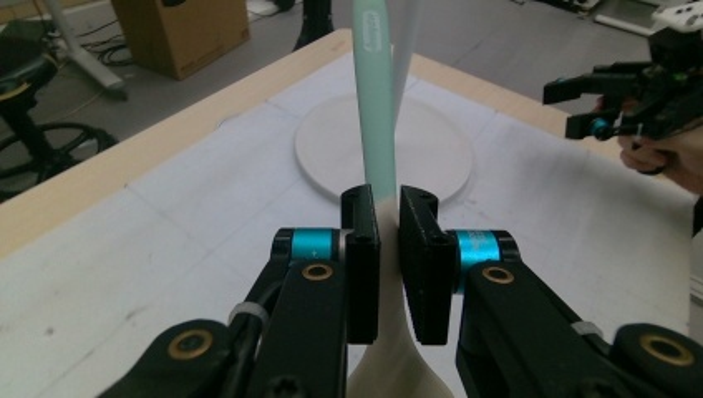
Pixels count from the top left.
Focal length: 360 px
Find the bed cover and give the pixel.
I'd need a view that shows the bed cover, and this one doesn't.

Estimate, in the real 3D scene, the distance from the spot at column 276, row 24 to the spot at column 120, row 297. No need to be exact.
about 2150 millimeters

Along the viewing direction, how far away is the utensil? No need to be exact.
about 112 millimeters

